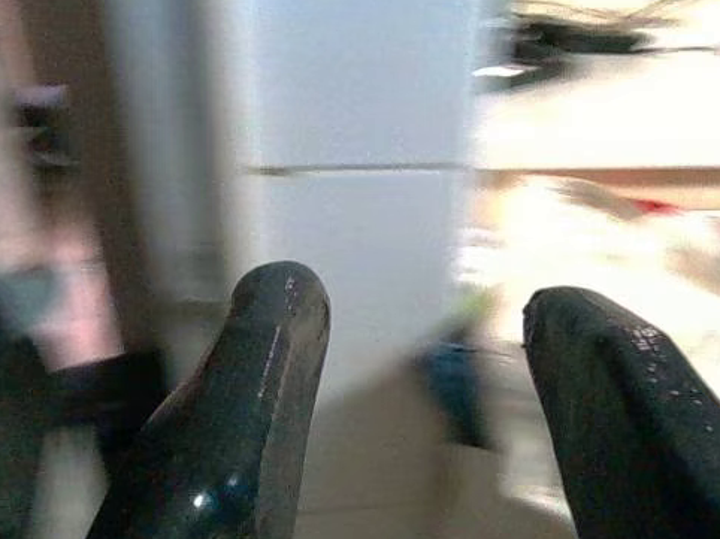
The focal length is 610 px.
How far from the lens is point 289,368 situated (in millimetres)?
72

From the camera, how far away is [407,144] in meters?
0.317

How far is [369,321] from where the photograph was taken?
14.64 inches

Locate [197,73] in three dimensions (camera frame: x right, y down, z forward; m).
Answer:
(-0.073, -0.088, 0.270)

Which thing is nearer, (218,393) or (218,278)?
(218,393)

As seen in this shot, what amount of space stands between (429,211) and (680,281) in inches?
8.33

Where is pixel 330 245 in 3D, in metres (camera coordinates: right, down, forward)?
(-0.016, -0.013, 0.340)

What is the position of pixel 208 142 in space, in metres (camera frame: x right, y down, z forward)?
(-0.073, -0.061, 0.289)

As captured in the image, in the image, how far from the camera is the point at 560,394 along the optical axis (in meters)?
0.089

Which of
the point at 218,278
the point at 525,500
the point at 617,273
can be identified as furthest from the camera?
the point at 617,273

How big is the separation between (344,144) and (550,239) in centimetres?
21.3

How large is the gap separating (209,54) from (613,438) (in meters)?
0.247

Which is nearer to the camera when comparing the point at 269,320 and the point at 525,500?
the point at 269,320

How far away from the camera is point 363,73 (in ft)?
0.964

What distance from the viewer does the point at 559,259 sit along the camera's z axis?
437 mm

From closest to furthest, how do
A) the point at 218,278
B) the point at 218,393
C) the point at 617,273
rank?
the point at 218,393
the point at 218,278
the point at 617,273

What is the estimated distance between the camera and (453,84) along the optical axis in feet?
0.997

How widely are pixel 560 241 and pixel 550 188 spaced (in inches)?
3.26

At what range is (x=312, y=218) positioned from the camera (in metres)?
0.329

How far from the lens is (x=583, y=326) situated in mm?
83

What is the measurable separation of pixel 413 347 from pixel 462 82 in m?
0.168

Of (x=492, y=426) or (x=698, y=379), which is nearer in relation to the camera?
(x=698, y=379)

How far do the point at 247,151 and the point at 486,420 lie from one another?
181mm
